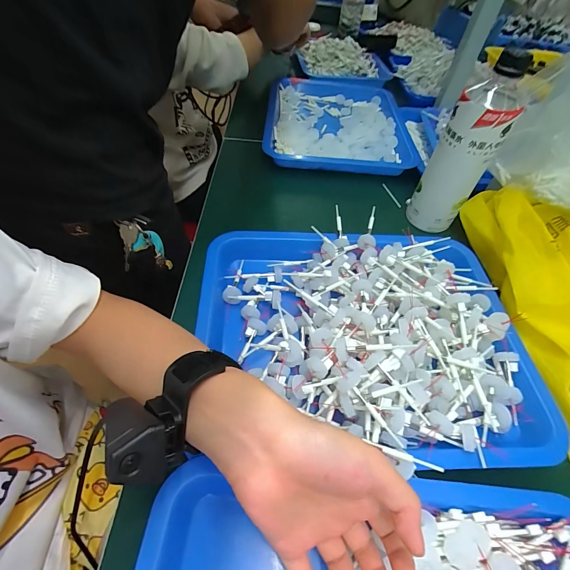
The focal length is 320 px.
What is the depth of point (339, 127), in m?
0.623
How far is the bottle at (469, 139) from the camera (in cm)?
40.4
